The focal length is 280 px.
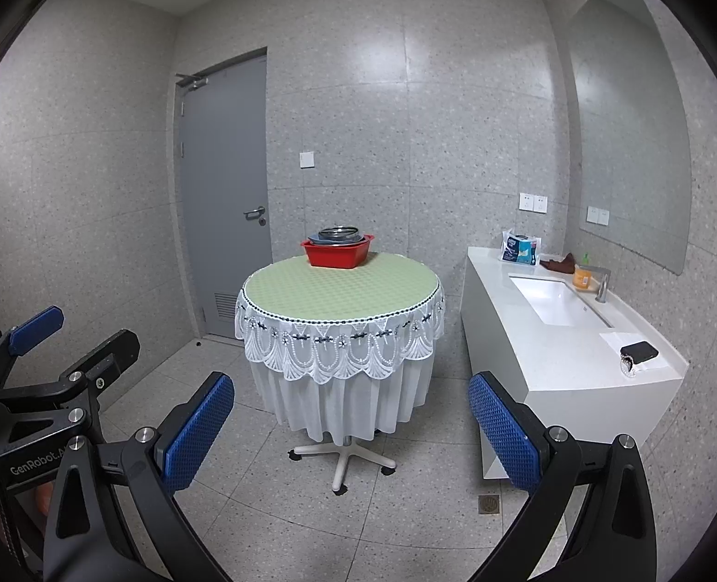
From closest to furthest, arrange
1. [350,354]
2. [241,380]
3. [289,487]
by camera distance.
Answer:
1. [350,354]
2. [289,487]
3. [241,380]

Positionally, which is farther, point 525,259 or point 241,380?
point 241,380

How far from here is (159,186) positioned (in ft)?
5.83

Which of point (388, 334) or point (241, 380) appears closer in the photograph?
point (388, 334)

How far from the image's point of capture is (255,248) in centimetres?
189.9

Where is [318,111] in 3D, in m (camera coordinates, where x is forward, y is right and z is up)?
(1.466, -0.230, 1.076)

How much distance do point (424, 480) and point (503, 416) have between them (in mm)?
1389

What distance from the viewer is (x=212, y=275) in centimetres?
208.5

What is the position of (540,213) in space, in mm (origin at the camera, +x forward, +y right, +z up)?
(1408, 1080, 454)

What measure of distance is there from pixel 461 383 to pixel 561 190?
4.628 ft

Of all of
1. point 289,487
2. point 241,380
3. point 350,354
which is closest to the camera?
point 350,354

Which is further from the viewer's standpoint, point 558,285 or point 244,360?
point 244,360

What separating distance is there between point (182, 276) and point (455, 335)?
7.210 feet

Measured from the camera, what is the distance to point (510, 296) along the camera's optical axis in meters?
0.96

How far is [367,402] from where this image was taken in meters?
0.75

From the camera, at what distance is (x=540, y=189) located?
4.454 feet

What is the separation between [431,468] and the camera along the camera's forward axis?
120.5 cm

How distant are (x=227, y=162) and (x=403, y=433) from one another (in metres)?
2.06

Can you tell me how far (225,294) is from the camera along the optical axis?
212.7cm

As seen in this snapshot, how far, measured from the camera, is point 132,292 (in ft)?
5.38

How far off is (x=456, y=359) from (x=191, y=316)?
2.22 meters

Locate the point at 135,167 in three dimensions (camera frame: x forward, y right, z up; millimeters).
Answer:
(1497, -1633, 916)

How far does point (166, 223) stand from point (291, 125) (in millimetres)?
1309
